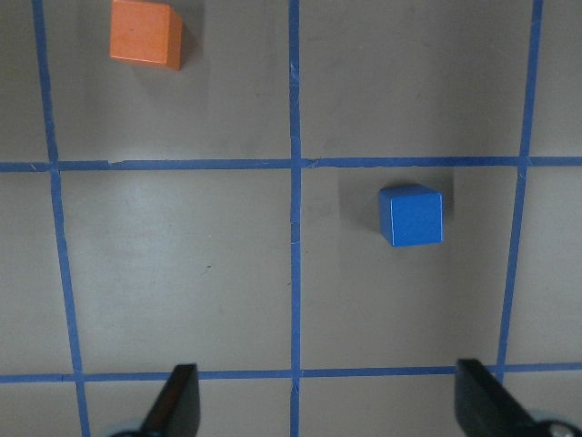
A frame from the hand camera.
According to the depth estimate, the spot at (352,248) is 45.4 cm from the camera.
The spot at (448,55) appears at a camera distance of 41.6 cm.
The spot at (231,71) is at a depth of 41.4 cm.
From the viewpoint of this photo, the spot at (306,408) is 49.2 cm away.
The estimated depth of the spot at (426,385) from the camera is 49.1 cm.
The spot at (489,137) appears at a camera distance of 43.3 cm.
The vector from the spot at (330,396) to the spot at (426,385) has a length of 11.3 cm.
